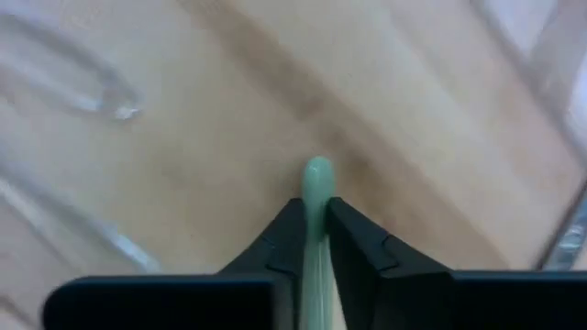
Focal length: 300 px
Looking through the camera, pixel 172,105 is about 9.7 centimetres away.
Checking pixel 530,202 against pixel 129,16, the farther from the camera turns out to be pixel 530,202.
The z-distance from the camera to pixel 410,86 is 11.0 centimetres.
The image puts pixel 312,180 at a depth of 10.5 centimetres.
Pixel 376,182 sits 11.2 centimetres from the camera.
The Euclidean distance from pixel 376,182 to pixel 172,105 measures 7.7 centimetres.
